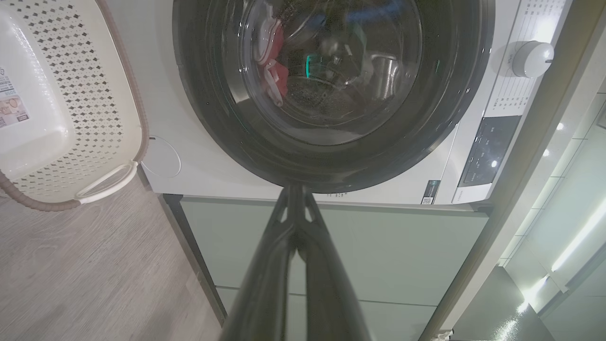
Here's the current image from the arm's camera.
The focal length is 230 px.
**Measure how far the spot at 70,177 and the spot at 167,188 are from each other. Give it in millimetres. A rough figure will do. Just the number.**
257

**What's the range from the camera to the spot at 548,114 (millimetres)? A rough figure will do. Just the number.**
406

**Please give distance of the spot at 465,154 from the spot at 171,43. Give it in millimetres. A rough figure will do. Just the number.**
609

**depth of the spot at 167,188 relative to the spot at 70,177, how much more
Give it in millimetres. A rough figure will do. Just the number.**
255

